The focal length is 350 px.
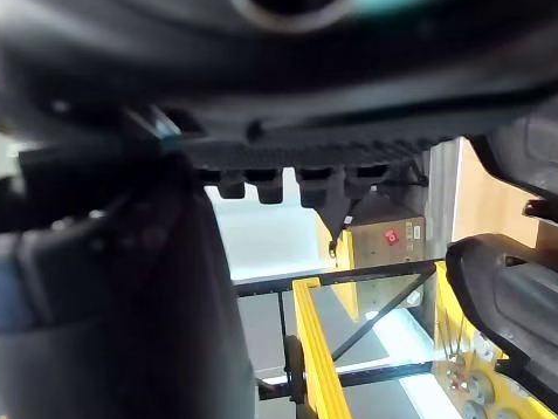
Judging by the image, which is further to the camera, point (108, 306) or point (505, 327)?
point (505, 327)

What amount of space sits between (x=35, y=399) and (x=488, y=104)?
8.4 centimetres

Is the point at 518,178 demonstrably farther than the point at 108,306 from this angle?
Yes

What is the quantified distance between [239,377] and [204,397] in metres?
0.012

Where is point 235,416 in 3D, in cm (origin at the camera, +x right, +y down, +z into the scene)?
(-0.9, 4.2, 7.0)

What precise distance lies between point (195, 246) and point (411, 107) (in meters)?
0.044

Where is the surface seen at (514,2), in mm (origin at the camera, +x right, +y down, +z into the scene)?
(33, -29, 53)

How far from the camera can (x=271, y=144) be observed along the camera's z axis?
72mm

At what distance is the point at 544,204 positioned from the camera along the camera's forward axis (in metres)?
0.359

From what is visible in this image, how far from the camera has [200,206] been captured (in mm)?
65

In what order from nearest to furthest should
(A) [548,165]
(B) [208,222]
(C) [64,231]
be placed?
(C) [64,231]
(B) [208,222]
(A) [548,165]

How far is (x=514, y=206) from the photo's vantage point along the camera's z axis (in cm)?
41.1

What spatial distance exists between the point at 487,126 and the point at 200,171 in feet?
0.211

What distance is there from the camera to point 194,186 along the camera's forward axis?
0.217 feet

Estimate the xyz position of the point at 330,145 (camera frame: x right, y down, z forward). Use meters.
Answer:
(0.010, -0.013, 0.074)

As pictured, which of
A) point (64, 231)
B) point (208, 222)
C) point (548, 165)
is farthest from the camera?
point (548, 165)

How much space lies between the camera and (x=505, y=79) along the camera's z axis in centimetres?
6.0

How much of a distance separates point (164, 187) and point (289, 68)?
0.090 ft

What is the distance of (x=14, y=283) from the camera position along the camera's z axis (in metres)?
0.043

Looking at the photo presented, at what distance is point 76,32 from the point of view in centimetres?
4.9

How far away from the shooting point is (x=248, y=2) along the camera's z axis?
0.048 meters

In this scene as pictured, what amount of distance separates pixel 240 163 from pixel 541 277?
399mm

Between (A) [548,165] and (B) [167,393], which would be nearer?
(B) [167,393]
